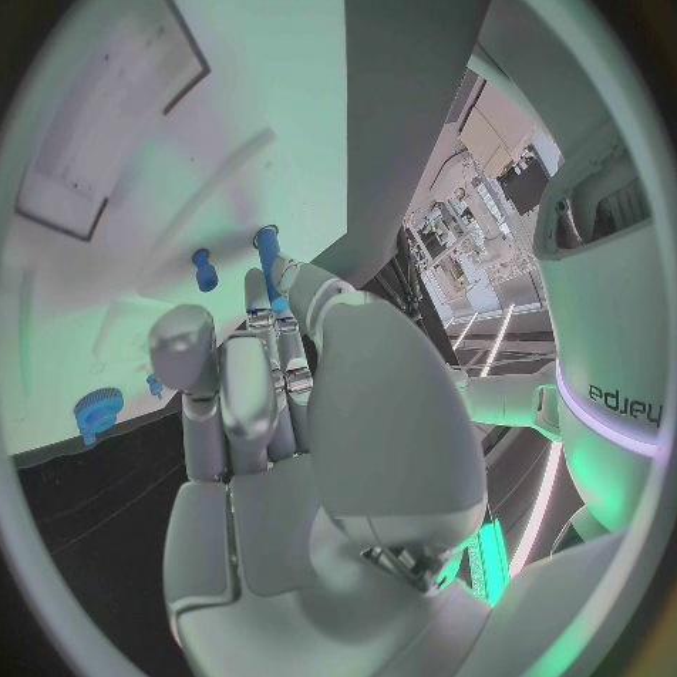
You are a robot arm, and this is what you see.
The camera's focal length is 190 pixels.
The blue peg at <268, 262> sits 127 millimetres from the camera.
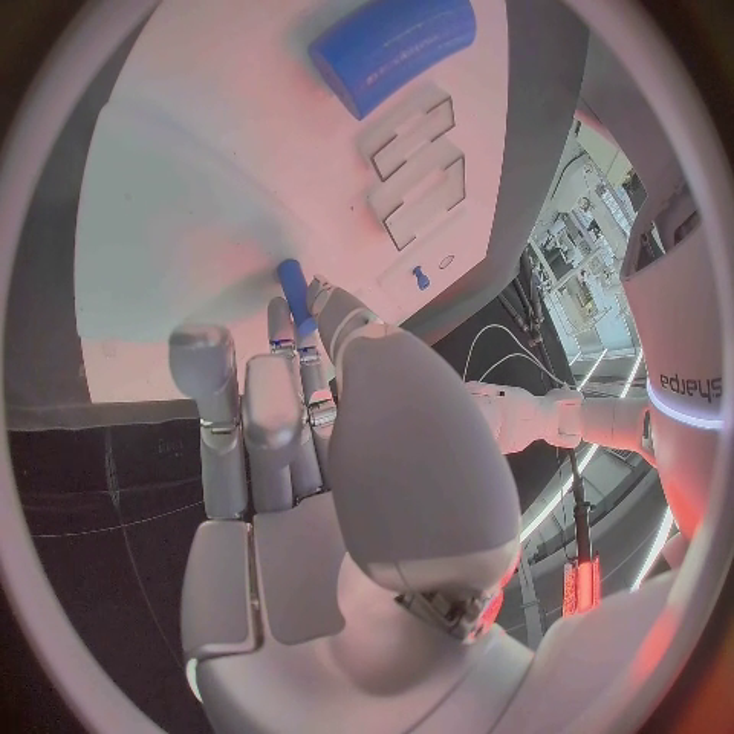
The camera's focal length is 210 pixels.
The small blue peg at <294, 295> sits 120 millimetres from the camera.
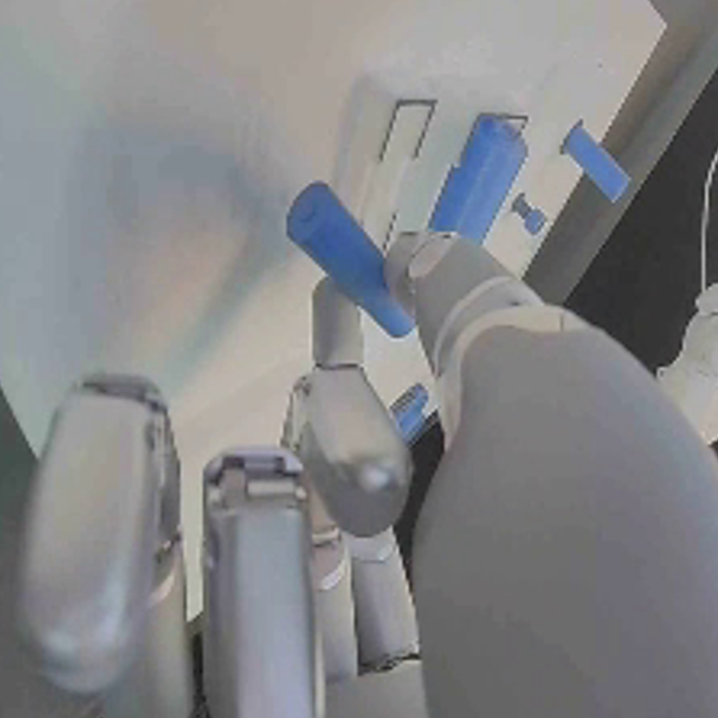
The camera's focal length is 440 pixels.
The spot at <259, 352> sits 172 millimetres from the camera.
